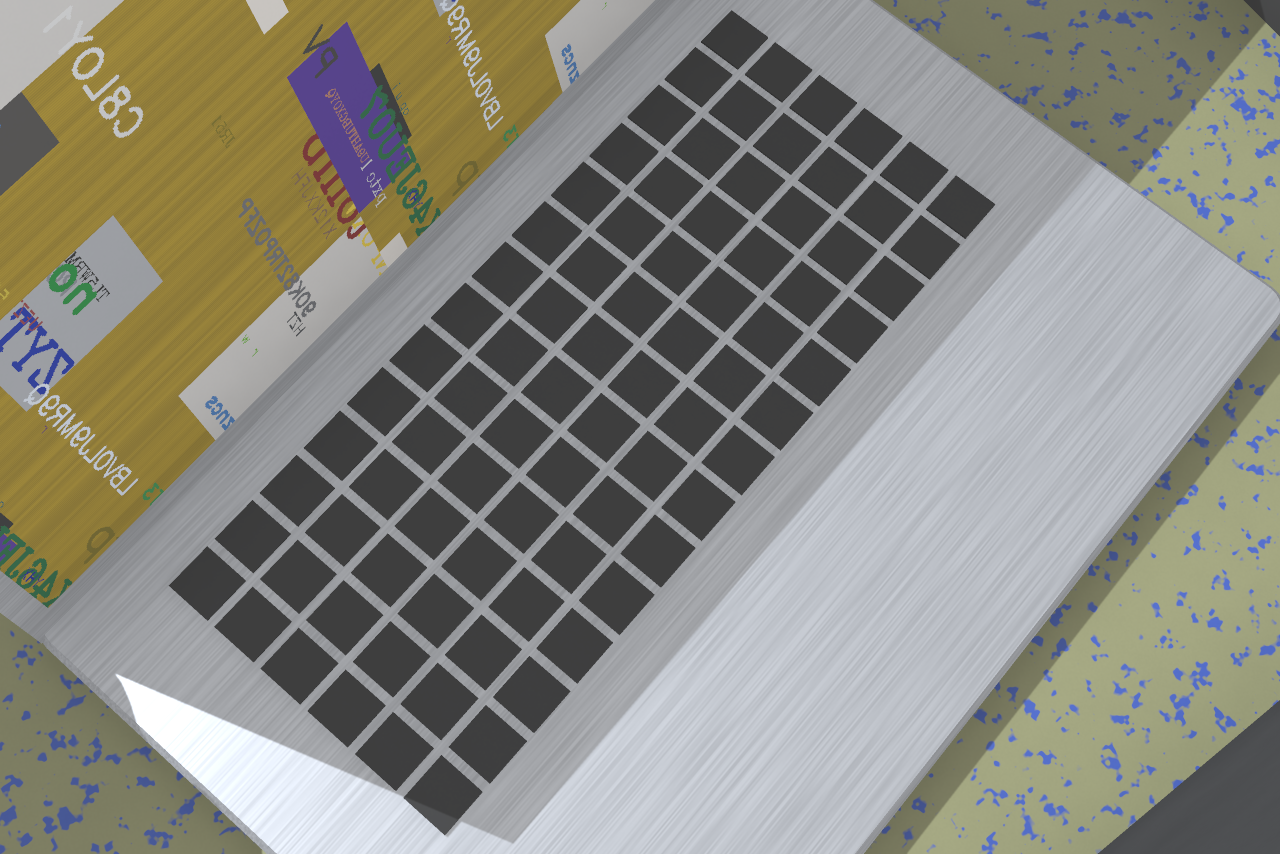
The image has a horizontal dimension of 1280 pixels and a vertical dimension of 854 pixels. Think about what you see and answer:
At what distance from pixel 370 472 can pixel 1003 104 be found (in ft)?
0.790

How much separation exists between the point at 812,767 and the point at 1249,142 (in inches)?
10.38

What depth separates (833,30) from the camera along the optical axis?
22.11 inches

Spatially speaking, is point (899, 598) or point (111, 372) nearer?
point (111, 372)

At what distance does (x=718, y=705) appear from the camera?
48.6cm

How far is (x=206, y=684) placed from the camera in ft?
1.592

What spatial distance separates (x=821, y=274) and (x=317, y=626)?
0.628 feet

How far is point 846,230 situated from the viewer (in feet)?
1.759

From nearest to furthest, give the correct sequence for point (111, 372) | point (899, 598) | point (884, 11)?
1. point (111, 372)
2. point (899, 598)
3. point (884, 11)

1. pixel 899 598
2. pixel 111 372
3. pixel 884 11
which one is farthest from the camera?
pixel 884 11

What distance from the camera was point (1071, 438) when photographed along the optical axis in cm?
51.5

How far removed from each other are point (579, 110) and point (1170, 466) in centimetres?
22.2

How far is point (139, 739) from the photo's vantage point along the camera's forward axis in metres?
0.491

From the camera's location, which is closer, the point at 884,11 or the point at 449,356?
the point at 449,356

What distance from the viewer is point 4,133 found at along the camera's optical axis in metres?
0.379

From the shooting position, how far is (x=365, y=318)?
524 millimetres

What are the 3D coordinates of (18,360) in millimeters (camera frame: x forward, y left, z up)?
(421, 157, 17)

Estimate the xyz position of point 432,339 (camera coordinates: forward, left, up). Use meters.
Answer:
(0.521, 0.065, 0.027)

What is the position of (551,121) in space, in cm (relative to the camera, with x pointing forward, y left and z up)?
(54.7, 2.9, 10.0)

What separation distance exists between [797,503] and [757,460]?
0.018m

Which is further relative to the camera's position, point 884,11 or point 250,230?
point 884,11

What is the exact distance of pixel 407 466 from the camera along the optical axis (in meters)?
0.508

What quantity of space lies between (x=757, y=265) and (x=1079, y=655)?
156mm
